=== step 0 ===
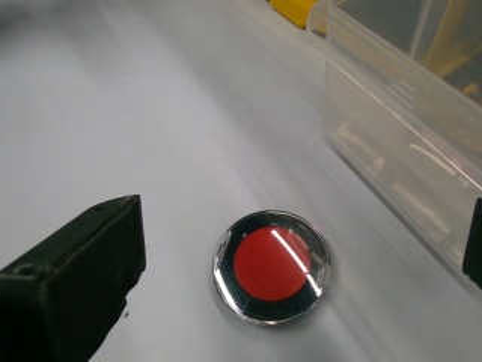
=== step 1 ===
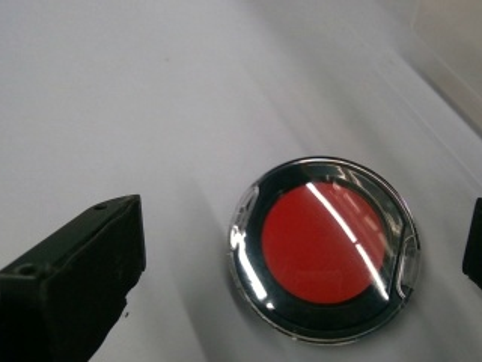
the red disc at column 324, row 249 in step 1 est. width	41 mm
